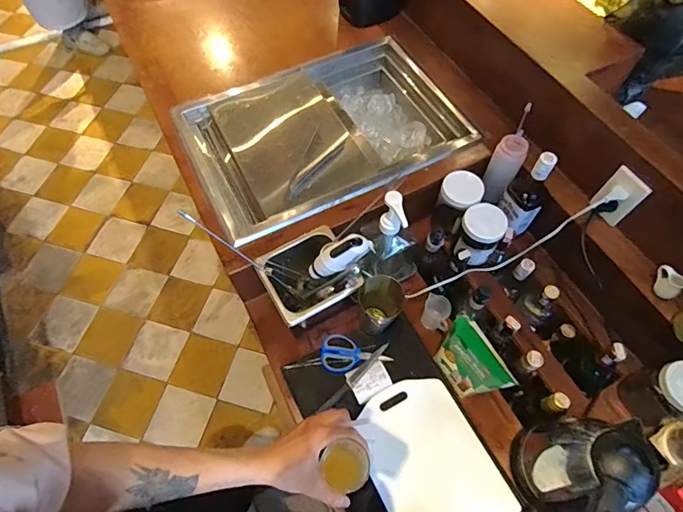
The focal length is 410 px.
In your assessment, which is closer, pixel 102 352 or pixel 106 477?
pixel 106 477

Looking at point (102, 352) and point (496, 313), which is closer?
point (496, 313)

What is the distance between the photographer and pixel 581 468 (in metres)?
0.651

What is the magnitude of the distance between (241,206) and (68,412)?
114.0 cm

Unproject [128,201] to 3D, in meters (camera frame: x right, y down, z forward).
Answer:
(-1.003, -0.255, 1.935)

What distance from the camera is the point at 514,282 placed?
39.58 inches

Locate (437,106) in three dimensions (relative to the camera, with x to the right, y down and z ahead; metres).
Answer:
(0.253, -0.394, 1.083)

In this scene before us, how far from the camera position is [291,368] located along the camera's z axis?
86.5 centimetres

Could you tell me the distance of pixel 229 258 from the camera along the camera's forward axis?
0.831 m

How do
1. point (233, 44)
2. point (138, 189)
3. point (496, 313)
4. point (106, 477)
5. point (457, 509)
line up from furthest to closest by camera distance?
1. point (138, 189)
2. point (233, 44)
3. point (496, 313)
4. point (457, 509)
5. point (106, 477)

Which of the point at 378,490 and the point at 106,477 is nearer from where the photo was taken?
the point at 106,477

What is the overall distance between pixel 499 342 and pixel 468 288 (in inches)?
5.50

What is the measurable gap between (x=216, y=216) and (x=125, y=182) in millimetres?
1474

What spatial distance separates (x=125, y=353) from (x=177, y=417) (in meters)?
0.343

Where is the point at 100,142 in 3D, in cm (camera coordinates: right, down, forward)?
(-124.4, -58.8, 212.1)

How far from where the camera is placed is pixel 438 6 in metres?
1.103

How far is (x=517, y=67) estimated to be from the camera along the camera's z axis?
1001 millimetres

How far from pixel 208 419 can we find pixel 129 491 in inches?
44.51

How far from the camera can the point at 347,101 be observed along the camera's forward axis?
3.815 ft

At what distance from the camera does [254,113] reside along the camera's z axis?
1048 millimetres

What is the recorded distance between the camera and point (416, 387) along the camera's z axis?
838mm

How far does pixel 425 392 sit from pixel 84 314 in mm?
1459

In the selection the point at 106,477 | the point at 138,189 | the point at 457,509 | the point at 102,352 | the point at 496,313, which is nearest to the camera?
the point at 106,477
